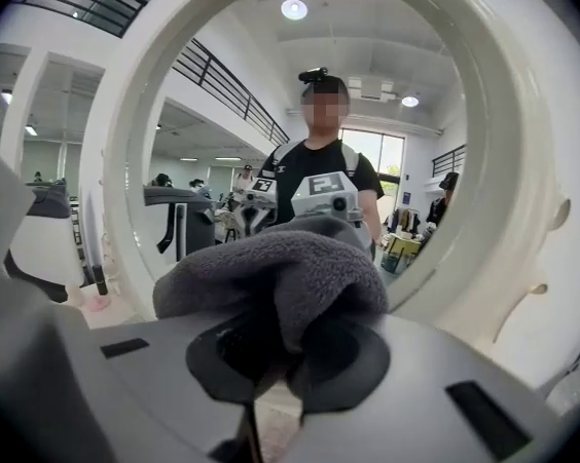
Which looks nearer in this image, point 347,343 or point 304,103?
point 347,343

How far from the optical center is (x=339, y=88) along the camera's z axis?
0.437m

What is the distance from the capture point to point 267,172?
60.3 cm

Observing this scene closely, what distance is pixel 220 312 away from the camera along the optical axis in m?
0.075

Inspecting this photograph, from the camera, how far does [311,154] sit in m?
0.560

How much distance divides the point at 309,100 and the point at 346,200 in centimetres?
55.3

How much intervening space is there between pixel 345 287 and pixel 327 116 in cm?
64.1

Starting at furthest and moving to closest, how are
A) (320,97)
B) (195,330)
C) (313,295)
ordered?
(320,97), (313,295), (195,330)

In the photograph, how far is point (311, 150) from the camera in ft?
1.846

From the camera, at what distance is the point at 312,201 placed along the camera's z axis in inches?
8.47

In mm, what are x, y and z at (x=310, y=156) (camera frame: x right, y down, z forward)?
(78, -290, 560)

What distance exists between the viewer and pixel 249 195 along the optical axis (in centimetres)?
40.6

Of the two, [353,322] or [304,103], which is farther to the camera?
[304,103]

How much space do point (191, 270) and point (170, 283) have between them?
2.5 centimetres

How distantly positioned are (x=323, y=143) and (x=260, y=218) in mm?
417

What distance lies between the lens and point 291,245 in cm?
7.5

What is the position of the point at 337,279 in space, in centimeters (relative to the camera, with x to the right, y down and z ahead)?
(2.4, 2.4, 7.4)

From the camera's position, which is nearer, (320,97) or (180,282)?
(180,282)

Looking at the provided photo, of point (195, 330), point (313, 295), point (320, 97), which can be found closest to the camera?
point (195, 330)

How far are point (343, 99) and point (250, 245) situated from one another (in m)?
0.684

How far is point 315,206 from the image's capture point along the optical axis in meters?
0.218

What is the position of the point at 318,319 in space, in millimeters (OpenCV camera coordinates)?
(16, 51, 83)

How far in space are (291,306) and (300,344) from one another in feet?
0.114
